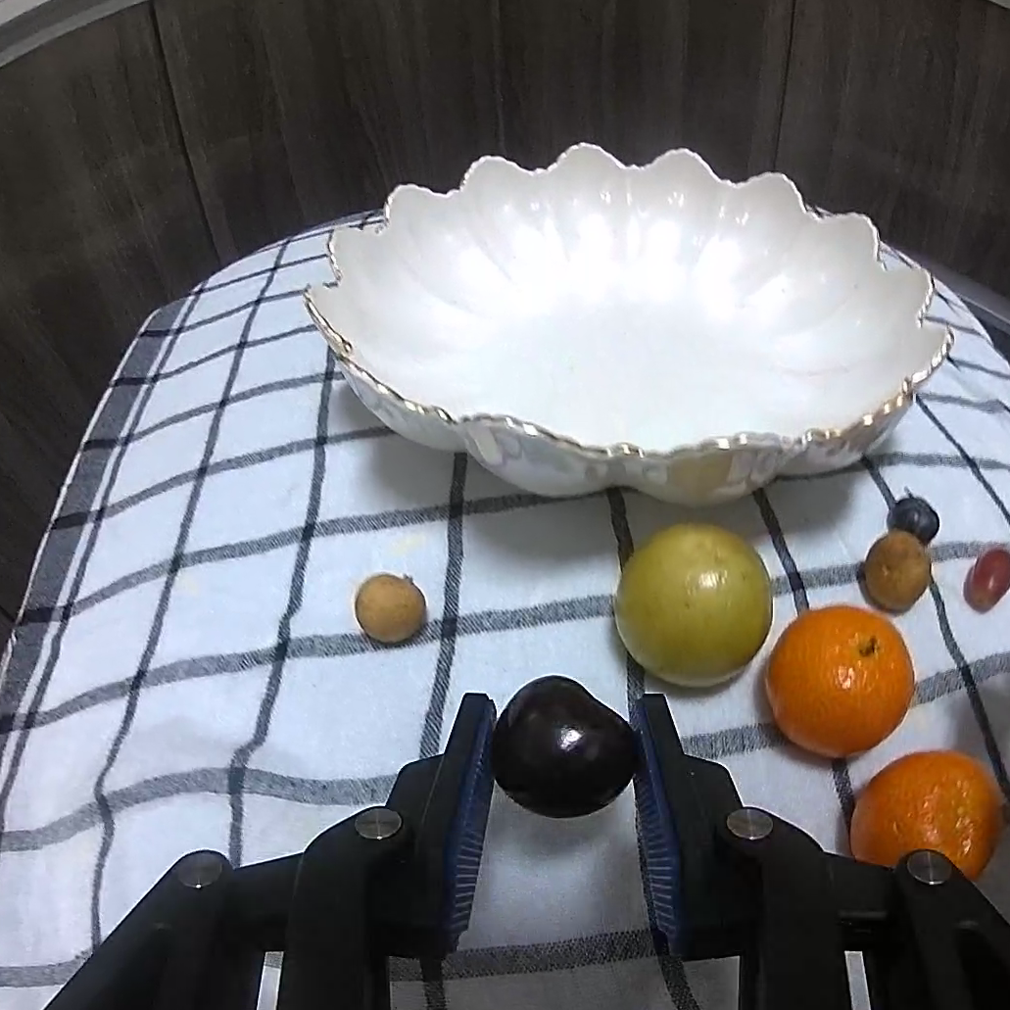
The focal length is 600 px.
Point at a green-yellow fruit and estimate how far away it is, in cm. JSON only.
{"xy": [692, 605], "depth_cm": 16.0}
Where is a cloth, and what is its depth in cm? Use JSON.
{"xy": [190, 681], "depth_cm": 18.3}
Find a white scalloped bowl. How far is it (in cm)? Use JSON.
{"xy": [588, 323], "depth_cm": 29.9}
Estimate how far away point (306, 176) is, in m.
0.501
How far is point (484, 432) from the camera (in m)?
0.161
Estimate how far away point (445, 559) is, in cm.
21.7
